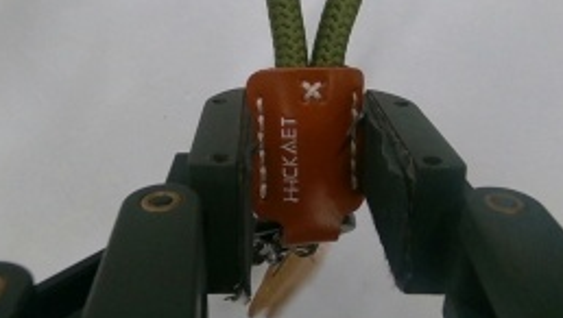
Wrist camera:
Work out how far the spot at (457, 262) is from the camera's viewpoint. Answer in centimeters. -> Around 7.7cm.
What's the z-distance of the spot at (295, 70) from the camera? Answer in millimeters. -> Roughly 94mm from the viewpoint.
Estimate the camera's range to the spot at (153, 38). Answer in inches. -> It's roughly 7.4in from the lens.
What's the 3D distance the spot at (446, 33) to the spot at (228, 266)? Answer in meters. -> Looks like 0.162m.
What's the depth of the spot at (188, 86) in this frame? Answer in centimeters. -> Its depth is about 18.9cm.
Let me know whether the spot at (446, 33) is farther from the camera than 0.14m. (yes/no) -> Yes.
